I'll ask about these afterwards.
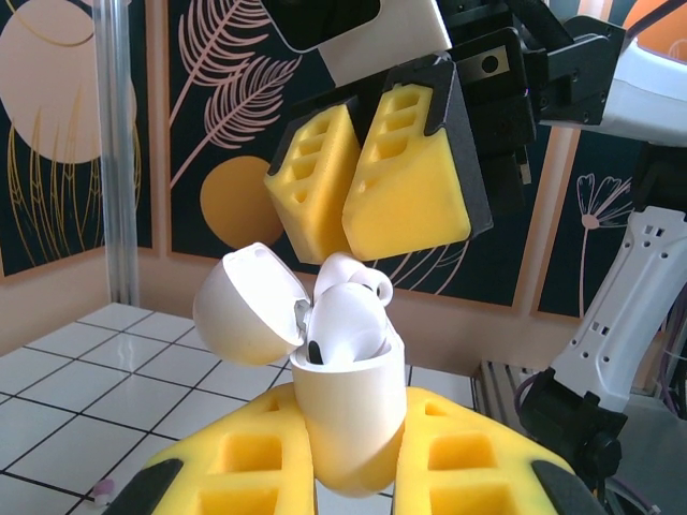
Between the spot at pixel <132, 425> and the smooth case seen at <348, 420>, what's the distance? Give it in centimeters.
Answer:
54.1
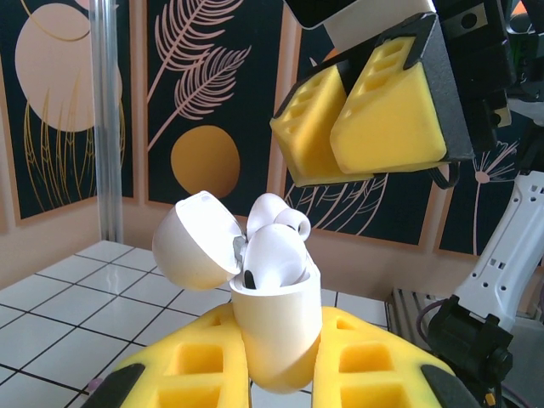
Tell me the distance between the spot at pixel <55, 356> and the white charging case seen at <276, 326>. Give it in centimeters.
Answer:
53.9
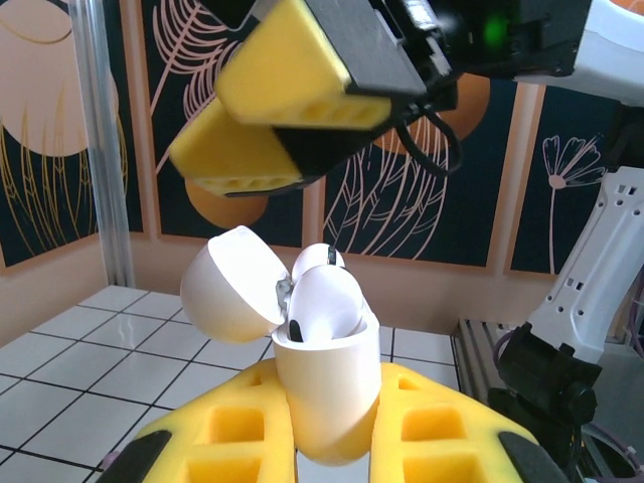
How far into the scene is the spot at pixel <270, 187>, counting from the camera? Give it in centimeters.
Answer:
19.9
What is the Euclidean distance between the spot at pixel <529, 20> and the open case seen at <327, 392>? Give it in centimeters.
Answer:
23.8
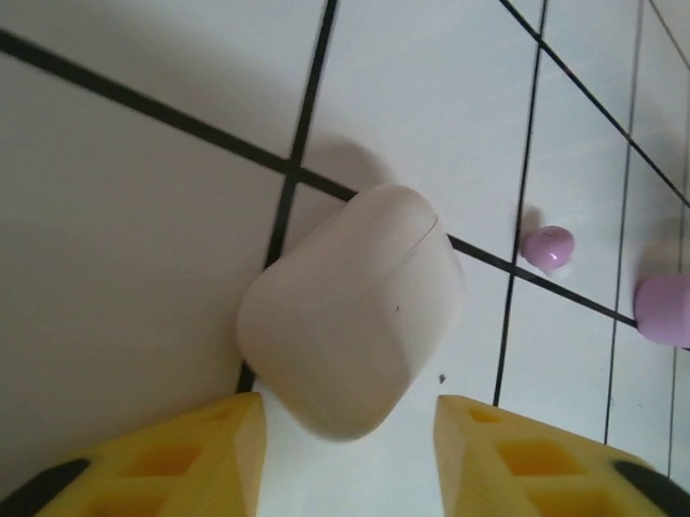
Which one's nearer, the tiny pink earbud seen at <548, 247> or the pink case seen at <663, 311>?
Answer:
tiny pink earbud
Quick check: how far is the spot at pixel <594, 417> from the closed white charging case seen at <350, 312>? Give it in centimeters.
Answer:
17.8
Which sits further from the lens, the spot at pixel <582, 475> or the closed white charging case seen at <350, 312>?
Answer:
closed white charging case seen at <350, 312>
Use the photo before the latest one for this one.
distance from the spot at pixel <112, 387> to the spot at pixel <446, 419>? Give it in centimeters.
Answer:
58.6
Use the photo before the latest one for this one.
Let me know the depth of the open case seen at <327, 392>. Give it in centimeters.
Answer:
7.1
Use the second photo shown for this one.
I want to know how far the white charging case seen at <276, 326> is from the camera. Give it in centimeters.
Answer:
7.5
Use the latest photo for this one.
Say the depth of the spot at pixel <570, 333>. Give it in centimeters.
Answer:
19.0
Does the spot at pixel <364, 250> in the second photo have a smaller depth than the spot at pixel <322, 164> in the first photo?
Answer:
Nope
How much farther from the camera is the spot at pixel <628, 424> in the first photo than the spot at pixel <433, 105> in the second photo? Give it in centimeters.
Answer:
52.1
